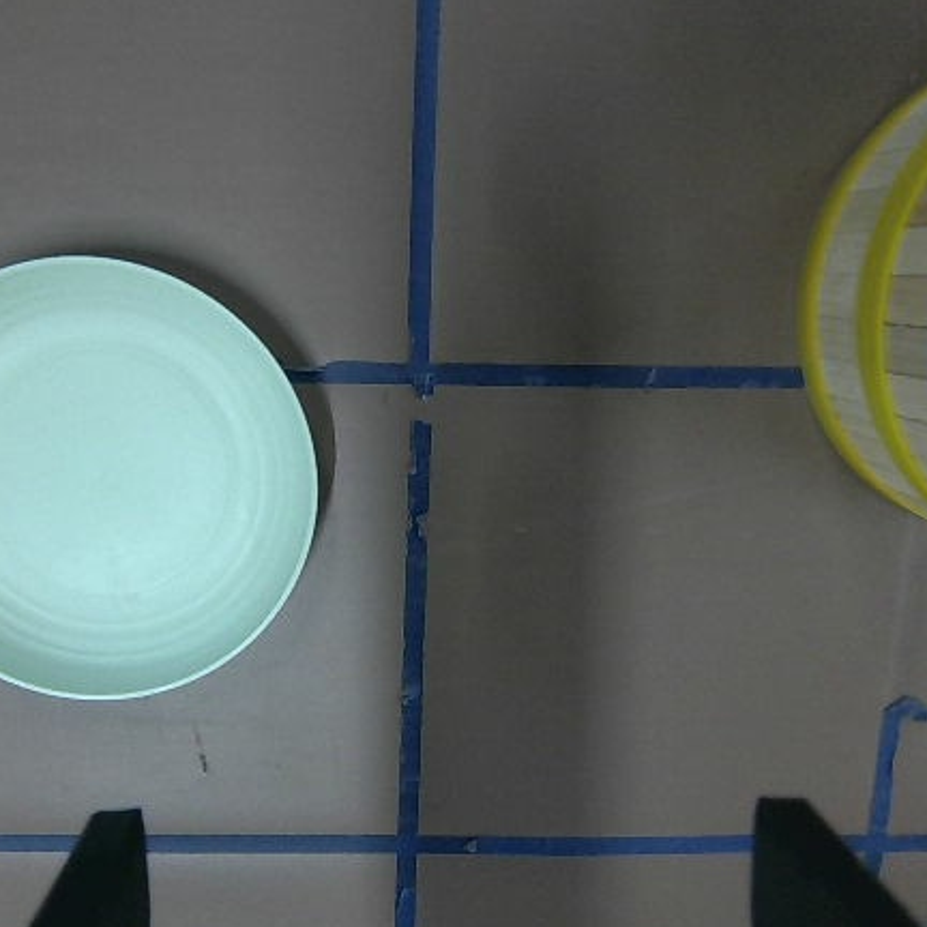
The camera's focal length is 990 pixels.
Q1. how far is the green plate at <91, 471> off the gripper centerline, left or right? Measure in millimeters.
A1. 142 mm to the left

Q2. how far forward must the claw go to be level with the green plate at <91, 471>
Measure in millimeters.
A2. 305 mm

